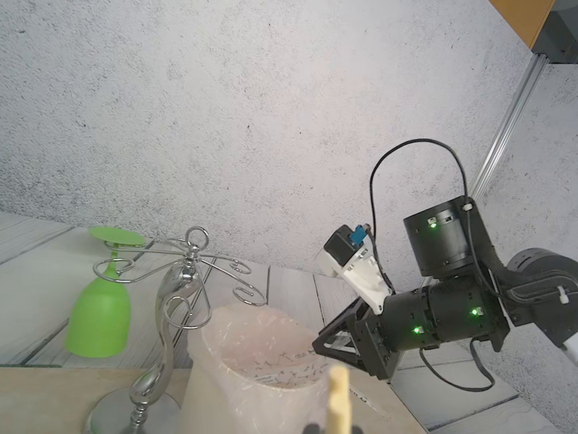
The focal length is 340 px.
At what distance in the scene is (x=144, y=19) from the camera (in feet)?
1.793

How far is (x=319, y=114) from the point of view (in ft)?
2.272

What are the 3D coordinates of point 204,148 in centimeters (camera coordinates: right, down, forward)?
(-14.5, -10.9, 63.8)

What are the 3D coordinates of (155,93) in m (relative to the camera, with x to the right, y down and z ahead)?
(-0.207, -0.180, 0.584)

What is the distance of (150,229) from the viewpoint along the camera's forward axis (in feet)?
2.140

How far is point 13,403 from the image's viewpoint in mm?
547

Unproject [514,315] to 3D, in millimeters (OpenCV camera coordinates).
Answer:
(190, 78, 268)

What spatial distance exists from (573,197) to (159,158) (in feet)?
2.806

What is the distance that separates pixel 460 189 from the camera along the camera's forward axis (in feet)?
2.929

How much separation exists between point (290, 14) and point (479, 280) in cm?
52.2

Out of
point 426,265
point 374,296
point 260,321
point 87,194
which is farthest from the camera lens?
point 87,194

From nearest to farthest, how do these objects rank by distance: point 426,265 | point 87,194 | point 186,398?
point 426,265
point 186,398
point 87,194

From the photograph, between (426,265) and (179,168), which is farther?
(179,168)

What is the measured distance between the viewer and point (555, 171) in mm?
751

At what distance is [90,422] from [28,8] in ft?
1.789

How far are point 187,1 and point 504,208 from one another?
809 millimetres

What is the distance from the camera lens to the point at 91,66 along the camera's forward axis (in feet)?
1.780

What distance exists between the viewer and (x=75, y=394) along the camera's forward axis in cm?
59.4

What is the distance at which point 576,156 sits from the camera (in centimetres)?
72.1

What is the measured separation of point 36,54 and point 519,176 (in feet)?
3.189

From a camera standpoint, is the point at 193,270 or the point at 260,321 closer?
the point at 193,270

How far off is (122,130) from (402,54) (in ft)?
1.786

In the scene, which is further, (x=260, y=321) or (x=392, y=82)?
(x=392, y=82)
